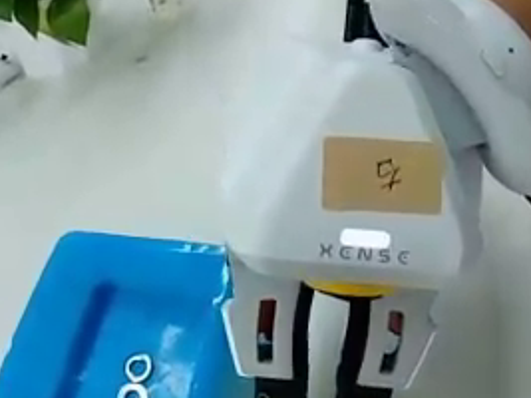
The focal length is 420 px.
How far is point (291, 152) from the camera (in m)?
0.090
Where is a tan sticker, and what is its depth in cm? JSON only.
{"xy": [368, 176], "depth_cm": 8.7}
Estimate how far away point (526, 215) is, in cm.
33.1
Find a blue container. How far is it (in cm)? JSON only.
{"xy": [112, 297], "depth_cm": 26.1}
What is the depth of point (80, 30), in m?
0.388
